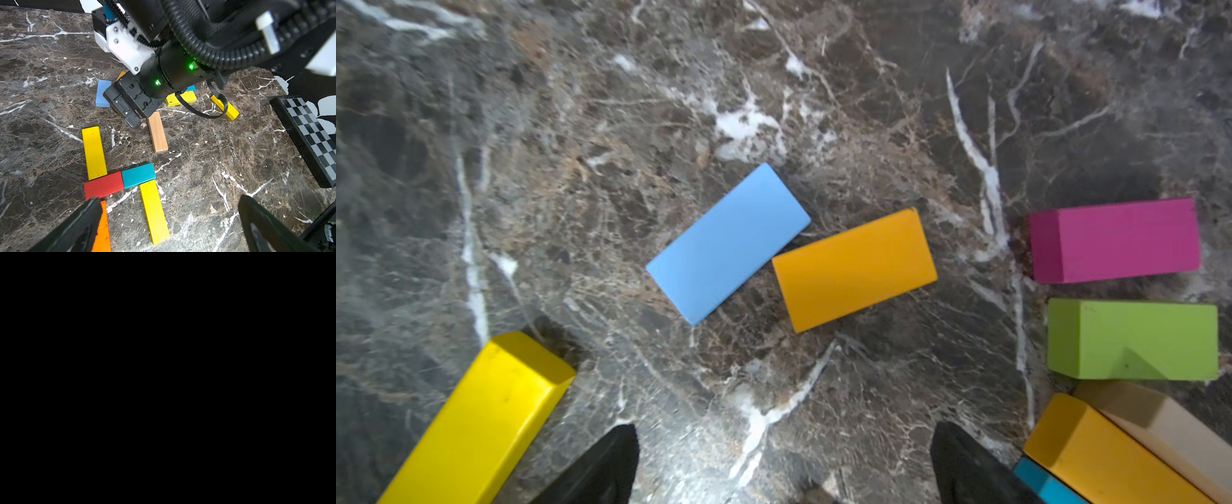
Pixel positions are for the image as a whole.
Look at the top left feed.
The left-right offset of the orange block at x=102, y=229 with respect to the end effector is 10.0 cm to the left.
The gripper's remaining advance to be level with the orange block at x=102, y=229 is 6.2 cm.
